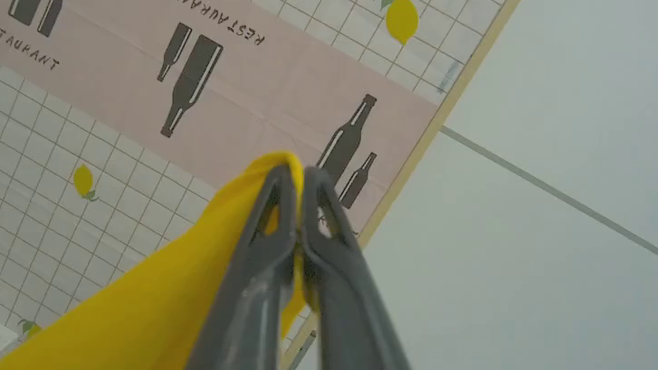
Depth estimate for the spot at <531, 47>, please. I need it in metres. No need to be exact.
0.84 metres.
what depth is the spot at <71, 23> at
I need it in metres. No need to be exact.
0.67 metres.
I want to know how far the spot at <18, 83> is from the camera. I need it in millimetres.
699 millimetres.
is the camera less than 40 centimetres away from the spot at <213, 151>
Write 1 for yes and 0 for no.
0
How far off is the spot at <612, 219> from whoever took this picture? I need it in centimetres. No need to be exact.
91 centimetres.
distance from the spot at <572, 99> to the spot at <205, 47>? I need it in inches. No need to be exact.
27 inches.
